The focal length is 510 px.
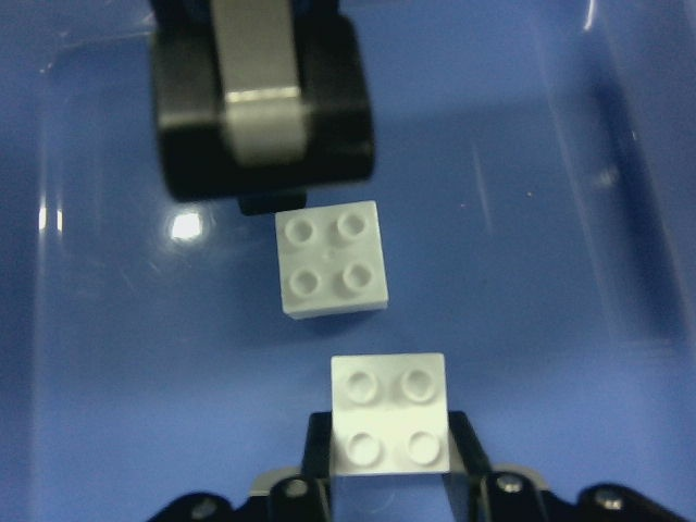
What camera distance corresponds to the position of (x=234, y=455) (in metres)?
0.162

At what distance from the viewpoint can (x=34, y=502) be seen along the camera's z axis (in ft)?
0.530

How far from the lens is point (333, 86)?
6.1cm

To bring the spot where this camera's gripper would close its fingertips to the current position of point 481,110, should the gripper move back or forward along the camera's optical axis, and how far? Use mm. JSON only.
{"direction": "forward", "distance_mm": 23}

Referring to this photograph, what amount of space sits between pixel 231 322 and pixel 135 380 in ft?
0.121

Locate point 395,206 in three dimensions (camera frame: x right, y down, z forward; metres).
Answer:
(0.016, -0.019, 0.177)

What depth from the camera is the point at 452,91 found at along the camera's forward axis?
0.185 metres

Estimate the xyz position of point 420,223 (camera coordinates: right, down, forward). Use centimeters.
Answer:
(2.4, -1.3, 17.5)

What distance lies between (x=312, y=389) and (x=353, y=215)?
0.192 feet

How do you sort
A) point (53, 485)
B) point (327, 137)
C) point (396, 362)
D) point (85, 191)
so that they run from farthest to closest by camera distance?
point (85, 191)
point (53, 485)
point (396, 362)
point (327, 137)

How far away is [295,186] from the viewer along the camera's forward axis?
2.56 inches

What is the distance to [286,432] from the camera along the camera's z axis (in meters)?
0.163

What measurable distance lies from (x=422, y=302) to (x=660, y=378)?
0.078 meters

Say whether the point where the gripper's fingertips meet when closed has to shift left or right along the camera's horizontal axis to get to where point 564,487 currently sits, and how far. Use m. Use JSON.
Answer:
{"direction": "right", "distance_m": 0.054}

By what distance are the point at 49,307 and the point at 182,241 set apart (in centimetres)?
5.1

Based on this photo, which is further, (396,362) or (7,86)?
(7,86)

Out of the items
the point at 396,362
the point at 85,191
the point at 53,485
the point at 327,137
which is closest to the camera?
the point at 327,137

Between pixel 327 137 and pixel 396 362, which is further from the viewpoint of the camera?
pixel 396 362

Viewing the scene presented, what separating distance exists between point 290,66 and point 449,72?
142 mm

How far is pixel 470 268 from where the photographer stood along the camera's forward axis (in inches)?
6.73

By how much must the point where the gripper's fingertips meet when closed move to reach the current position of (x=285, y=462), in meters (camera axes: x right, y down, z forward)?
(-0.032, 0.006, 0.001)

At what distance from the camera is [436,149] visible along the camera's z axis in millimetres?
181

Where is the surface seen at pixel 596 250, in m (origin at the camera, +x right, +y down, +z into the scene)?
(0.083, -0.004, 0.170)

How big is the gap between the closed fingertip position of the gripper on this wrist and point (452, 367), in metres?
0.032

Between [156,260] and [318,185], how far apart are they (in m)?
0.130

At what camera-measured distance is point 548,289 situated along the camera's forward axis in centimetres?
16.8

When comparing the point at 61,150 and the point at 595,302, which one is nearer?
the point at 595,302
